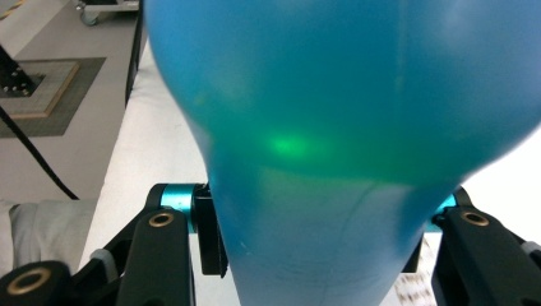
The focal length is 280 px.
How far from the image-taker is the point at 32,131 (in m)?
1.312

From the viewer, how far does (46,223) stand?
0.335 meters

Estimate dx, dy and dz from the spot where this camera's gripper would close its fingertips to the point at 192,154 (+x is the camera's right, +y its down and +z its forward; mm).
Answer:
(-84, -4, 157)

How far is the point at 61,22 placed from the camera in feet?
6.705

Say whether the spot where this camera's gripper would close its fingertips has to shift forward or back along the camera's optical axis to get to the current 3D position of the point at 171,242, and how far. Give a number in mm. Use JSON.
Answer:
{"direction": "back", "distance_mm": 53}

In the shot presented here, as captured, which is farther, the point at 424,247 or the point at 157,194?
the point at 424,247

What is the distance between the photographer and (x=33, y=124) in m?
1.346

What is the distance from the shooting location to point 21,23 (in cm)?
187.7

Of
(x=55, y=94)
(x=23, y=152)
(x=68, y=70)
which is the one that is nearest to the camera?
(x=23, y=152)

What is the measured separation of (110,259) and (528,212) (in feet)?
0.994

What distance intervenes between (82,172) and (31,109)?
0.593 m

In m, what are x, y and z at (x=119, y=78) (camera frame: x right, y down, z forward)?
(-0.863, -0.425, 1.579)

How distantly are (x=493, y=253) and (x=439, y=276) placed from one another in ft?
0.061

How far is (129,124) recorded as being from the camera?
0.974 ft

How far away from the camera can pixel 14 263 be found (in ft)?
0.980

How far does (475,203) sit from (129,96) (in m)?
0.372

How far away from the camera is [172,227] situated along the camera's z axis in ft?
0.211

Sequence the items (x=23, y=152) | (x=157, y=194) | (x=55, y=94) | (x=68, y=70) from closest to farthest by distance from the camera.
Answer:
1. (x=157, y=194)
2. (x=23, y=152)
3. (x=55, y=94)
4. (x=68, y=70)

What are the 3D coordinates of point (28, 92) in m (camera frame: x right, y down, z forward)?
(-1.303, -0.325, 1.486)

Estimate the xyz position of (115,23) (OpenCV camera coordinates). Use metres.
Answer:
(-1.143, -0.955, 2.034)

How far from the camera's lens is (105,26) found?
200.4 cm

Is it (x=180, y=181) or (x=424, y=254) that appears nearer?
(x=424, y=254)

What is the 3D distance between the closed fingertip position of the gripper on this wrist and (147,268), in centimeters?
7.0

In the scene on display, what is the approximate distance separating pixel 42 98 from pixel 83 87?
0.198 m

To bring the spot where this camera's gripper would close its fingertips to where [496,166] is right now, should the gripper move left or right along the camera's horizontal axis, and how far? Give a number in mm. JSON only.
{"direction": "right", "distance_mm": 206}

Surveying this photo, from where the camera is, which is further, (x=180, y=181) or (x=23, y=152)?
(x=23, y=152)

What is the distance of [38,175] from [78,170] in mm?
170
